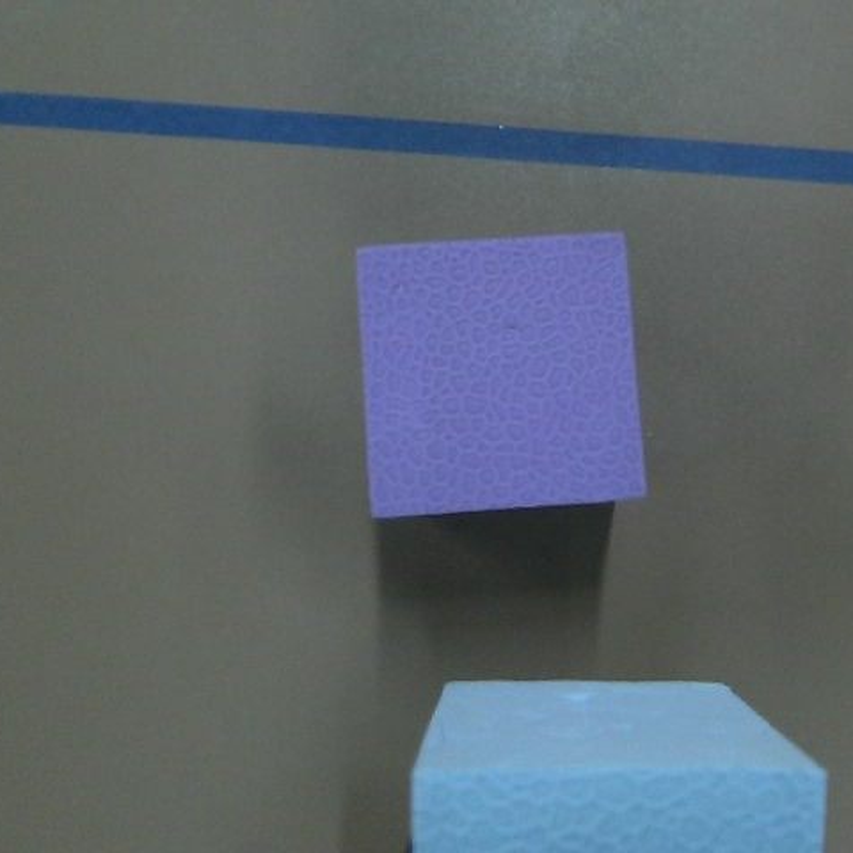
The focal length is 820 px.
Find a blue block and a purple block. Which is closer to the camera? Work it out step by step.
Blue block: pixel (617, 773), depth ≈ 12.1 cm
Purple block: pixel (500, 375), depth ≈ 18.0 cm
Comparison: 12.1 < 18.0
Closer to the camera: blue block
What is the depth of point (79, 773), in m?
0.232
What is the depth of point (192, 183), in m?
0.241
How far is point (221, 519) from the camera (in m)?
0.236
